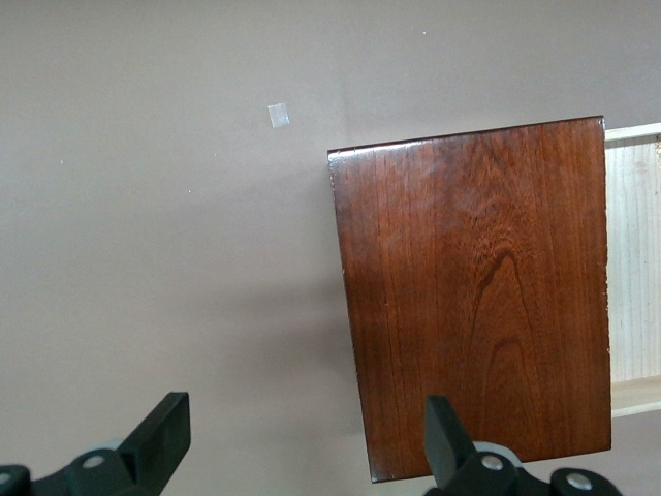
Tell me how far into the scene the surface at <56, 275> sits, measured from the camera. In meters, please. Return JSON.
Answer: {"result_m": 0.59}
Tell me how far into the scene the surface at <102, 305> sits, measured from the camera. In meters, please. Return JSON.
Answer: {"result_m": 0.59}
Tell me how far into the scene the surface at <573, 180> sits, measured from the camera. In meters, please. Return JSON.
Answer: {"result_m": 0.37}
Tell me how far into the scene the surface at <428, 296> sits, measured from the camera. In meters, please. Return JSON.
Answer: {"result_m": 0.38}
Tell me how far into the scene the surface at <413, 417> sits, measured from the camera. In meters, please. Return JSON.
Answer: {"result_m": 0.40}
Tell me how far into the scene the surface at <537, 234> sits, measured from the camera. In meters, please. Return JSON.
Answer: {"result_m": 0.38}
